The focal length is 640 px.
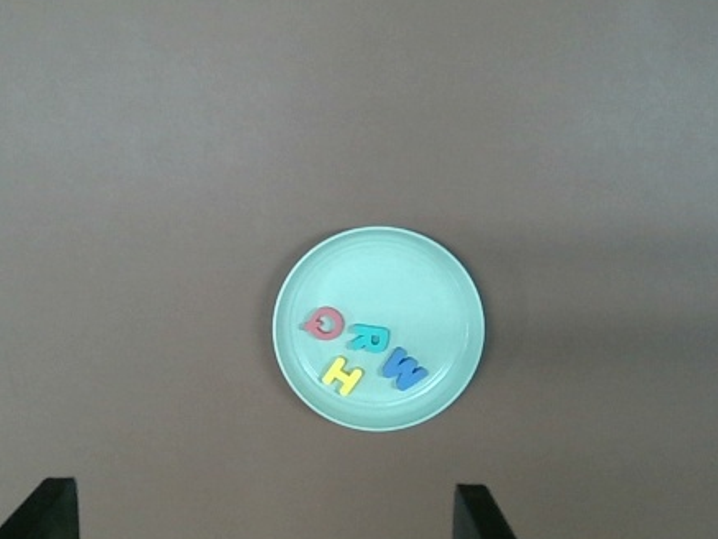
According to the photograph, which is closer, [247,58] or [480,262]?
[247,58]

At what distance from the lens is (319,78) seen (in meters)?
0.591

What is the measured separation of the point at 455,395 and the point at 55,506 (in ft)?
1.675

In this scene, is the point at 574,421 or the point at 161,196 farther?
the point at 574,421

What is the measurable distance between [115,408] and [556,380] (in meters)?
0.445

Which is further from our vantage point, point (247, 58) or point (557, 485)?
point (557, 485)

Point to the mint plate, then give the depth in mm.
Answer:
(385, 268), 617 mm

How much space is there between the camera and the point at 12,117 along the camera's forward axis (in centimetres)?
58.6

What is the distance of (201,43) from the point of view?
0.582 m

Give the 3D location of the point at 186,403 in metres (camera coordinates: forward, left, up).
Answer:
(0.636, 0.176, -0.137)

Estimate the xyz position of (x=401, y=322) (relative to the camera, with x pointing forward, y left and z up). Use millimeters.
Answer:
(626, -40, -52)

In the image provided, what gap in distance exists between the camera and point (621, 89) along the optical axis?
1.976ft

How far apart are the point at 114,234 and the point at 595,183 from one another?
463 mm

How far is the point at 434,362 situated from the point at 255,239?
0.697ft

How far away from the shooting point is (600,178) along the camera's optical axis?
614 mm

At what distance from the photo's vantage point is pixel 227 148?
23.53 inches

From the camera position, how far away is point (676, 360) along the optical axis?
64.5 centimetres

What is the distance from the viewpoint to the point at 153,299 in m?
0.619
